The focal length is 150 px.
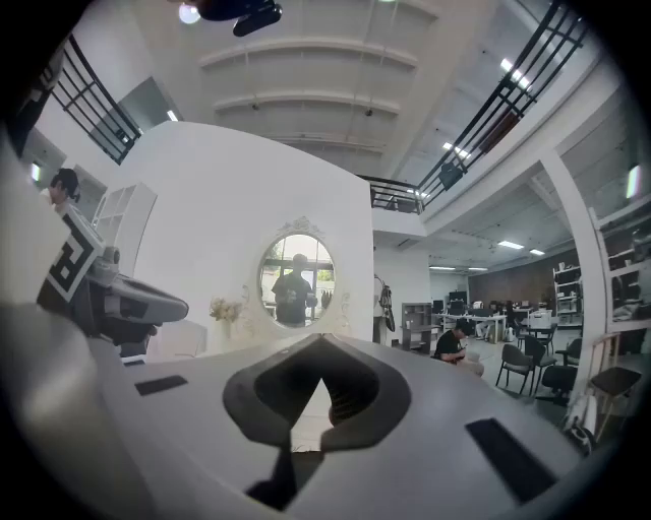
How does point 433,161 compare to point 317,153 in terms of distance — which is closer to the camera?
point 433,161

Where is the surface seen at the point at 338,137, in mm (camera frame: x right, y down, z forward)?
(414, -3888, 4204)

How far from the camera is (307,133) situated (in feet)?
13.386

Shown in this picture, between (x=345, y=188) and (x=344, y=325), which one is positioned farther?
(x=345, y=188)

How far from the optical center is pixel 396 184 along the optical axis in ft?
10.366

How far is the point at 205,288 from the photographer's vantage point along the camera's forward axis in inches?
29.73

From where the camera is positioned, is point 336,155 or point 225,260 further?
point 336,155

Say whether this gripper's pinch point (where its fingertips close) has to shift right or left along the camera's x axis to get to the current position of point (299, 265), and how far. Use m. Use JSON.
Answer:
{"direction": "left", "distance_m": 0.150}

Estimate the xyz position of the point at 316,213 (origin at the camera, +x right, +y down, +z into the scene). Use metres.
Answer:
(-0.056, -0.284, 0.969)

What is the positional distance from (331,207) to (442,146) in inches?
184.21

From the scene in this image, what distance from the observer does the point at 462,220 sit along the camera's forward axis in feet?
6.671

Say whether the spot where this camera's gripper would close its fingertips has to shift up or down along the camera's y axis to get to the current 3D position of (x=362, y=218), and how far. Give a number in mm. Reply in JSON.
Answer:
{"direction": "up", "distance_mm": 322}

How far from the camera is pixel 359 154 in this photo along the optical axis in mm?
4762

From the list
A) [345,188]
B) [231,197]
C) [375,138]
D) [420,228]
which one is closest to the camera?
[231,197]

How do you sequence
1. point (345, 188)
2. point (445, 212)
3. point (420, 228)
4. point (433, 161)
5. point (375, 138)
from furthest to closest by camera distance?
point (375, 138) > point (433, 161) > point (420, 228) > point (445, 212) > point (345, 188)

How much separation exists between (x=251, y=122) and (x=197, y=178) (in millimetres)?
4584

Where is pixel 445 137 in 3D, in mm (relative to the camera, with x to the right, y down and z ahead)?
(3140, -3155, 2771)

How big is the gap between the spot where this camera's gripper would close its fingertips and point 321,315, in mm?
790

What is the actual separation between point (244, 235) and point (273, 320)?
0.541 metres

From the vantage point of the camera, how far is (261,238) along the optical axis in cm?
89.7

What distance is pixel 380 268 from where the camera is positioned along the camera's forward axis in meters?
3.775

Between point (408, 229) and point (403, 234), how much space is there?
15.5 centimetres

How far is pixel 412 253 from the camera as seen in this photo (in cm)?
393.6

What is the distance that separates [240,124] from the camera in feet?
11.452

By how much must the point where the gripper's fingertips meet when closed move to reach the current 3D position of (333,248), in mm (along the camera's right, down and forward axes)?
(54, -108, 817)

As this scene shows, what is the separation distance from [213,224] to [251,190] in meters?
0.349

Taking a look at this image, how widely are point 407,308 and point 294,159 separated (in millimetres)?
3991
